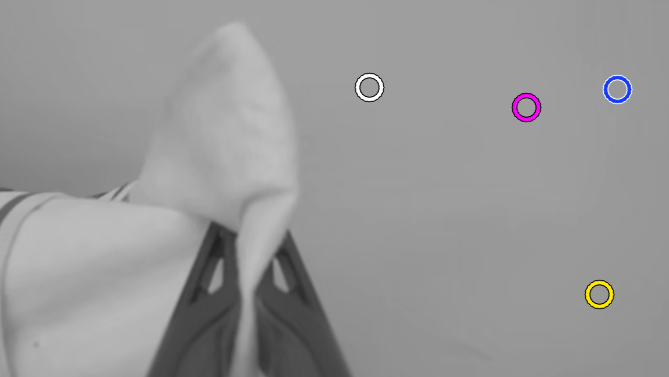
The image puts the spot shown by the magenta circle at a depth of 27.2 centimeters.
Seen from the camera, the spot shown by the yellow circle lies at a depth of 34.4 centimeters.
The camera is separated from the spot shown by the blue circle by 26.8 centimeters.
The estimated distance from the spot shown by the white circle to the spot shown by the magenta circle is 7.9 centimeters.
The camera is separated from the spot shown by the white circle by 26.4 centimeters.
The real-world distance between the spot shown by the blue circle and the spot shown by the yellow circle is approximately 14.0 centimeters.
